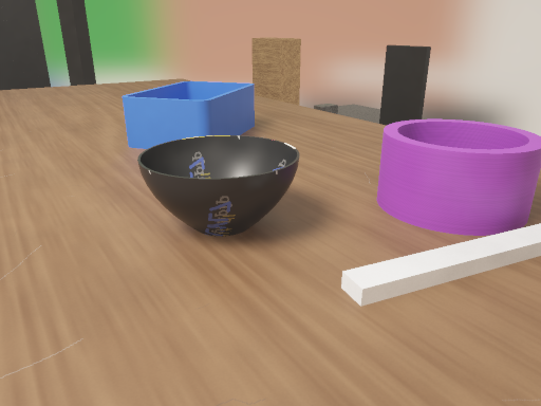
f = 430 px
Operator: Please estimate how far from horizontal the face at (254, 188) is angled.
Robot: 76°
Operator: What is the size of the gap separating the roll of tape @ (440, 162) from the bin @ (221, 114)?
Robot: 17.1 cm
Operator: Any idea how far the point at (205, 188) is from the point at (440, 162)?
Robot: 12.9 cm
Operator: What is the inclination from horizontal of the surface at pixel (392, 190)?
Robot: 90°
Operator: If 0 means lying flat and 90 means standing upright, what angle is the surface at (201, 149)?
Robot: 75°
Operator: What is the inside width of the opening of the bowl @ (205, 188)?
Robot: 8.7 cm
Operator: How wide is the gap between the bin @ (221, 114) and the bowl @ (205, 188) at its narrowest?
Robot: 11.6 cm
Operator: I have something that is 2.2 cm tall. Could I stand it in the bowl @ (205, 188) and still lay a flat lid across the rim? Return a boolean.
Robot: true
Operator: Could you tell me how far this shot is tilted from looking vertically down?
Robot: 68°
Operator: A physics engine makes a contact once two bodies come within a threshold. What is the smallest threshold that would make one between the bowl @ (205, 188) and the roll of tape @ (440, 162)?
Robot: 5.9 cm
